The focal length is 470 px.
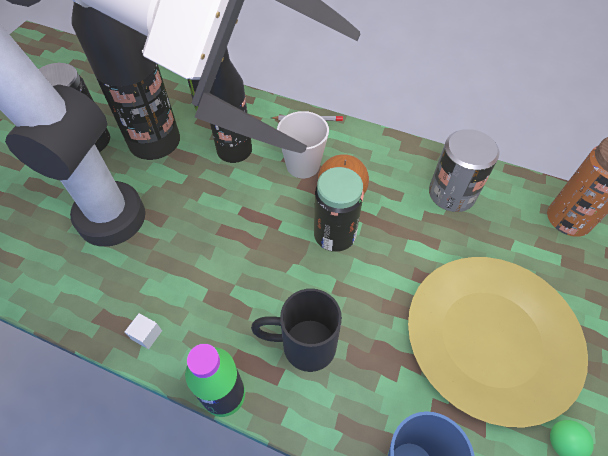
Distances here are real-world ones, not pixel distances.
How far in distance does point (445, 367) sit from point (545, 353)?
0.13m

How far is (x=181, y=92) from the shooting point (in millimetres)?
866

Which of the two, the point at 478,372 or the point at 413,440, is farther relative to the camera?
the point at 478,372

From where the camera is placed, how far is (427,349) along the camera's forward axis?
595 millimetres

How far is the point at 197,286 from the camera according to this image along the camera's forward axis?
0.66 meters

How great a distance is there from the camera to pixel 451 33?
2035 mm

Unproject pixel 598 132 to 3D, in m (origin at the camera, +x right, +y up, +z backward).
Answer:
(1.078, 0.350, -1.723)

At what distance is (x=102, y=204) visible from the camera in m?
0.64

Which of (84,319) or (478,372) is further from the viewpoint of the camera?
(84,319)

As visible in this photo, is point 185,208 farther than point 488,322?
Yes

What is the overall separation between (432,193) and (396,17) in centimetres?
164.9

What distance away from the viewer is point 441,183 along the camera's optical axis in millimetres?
688

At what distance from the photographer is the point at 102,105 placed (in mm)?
848

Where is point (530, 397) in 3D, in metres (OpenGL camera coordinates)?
(0.272, -0.203, -0.567)

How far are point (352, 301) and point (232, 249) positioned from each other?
0.621 feet

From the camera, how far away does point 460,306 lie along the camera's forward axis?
63.6 centimetres

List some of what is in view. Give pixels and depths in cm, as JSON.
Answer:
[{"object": "mug", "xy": [306, 326], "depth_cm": 62.1}, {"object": "plate", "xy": [498, 342], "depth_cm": 61.0}, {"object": "jar", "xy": [337, 208], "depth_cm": 59.4}, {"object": "cube", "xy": [143, 331], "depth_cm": 59.2}]
